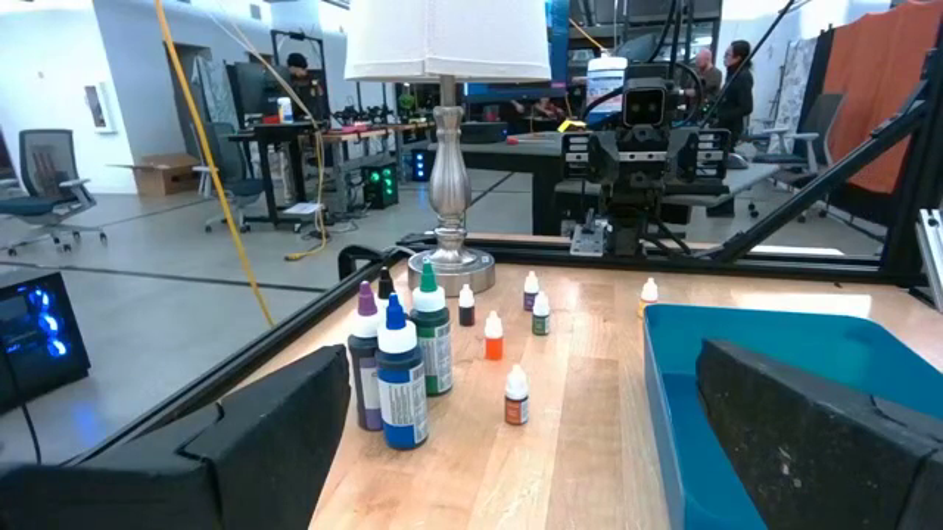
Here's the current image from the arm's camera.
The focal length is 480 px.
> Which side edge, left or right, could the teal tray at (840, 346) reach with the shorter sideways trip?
right
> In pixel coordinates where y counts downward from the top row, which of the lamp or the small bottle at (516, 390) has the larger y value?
the small bottle
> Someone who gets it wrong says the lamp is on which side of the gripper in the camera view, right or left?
right
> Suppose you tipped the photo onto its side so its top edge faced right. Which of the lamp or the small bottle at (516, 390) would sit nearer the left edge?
the small bottle
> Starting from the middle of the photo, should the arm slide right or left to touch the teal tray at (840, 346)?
right
